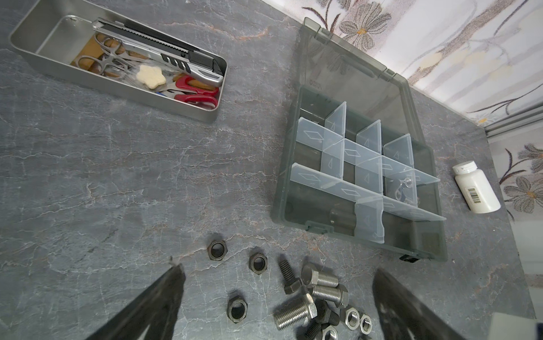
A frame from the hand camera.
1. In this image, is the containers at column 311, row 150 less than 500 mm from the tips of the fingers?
Yes.
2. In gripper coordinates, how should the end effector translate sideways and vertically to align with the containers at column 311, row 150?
Right by 59 mm, down by 30 mm.
